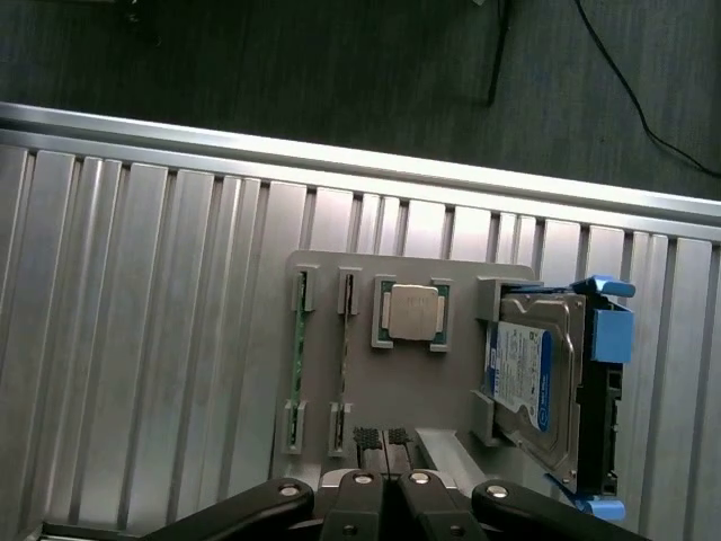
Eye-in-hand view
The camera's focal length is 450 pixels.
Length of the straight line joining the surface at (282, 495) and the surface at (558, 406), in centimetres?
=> 19.2 cm
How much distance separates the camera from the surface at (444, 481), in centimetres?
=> 11.0 cm
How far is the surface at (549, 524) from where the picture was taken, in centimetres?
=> 9.0 cm
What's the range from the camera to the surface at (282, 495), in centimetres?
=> 9.8 cm
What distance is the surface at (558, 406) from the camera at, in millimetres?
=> 241 mm
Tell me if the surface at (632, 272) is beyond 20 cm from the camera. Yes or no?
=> yes
